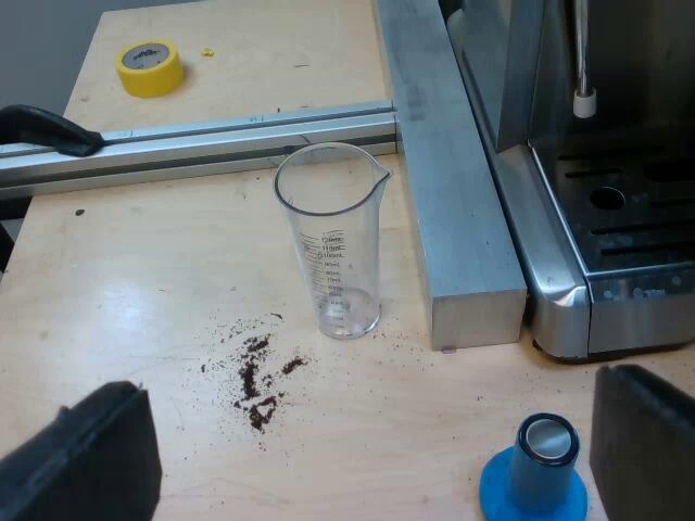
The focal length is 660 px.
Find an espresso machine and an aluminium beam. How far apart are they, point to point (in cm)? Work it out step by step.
Espresso machine: pixel (576, 173), depth: about 39.4 cm
Aluminium beam: pixel (445, 186), depth: about 41.0 cm
Offset in the image plane: about 7.5 cm
Depth offset = 41.0 - 39.4 = 1.6 cm
Total distance = sqrt(offset in the image plane^2 + depth offset^2) = sqrt(7.5^2 + 1.6^2) = 7.7 cm
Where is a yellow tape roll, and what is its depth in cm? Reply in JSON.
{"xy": [150, 67], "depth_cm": 57.6}
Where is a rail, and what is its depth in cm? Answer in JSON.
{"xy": [207, 135], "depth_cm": 51.8}
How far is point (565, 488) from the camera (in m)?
0.288
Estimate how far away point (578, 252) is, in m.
0.355
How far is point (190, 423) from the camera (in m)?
0.372
